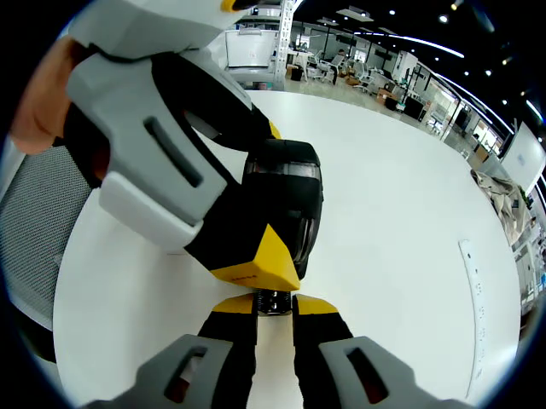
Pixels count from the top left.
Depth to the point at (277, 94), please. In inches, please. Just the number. 15.6
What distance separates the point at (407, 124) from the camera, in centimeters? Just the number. 44.3
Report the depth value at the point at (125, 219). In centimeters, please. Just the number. 3.6
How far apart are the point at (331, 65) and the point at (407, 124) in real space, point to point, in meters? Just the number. 4.214
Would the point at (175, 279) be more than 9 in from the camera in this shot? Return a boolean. false
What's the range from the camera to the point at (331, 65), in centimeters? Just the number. 309.7
